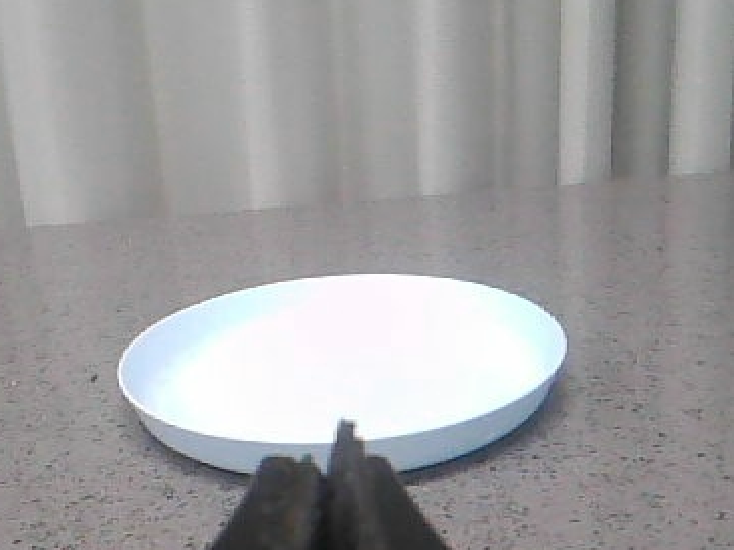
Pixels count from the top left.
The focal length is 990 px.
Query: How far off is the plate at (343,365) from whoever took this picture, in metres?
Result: 0.441 m
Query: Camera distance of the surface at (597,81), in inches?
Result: 29.5 in
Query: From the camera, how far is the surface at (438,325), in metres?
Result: 0.472 m
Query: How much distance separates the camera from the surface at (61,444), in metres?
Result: 0.383 m
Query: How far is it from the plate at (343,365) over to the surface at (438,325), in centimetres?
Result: 5.6 cm
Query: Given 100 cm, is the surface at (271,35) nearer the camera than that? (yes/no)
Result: Yes
